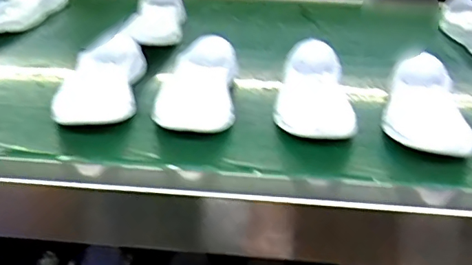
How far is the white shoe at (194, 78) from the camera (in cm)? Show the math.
Opposite edges: (207, 34), (207, 133)
Real span across the line of sight ≈ 12.8 cm
Span in the image = 133 - 34 = 99 px
Focal length ≈ 500 px
Distance from the camera = focal length * real span / span in the image = 500 * 12.8 / 99 = 64.6 cm
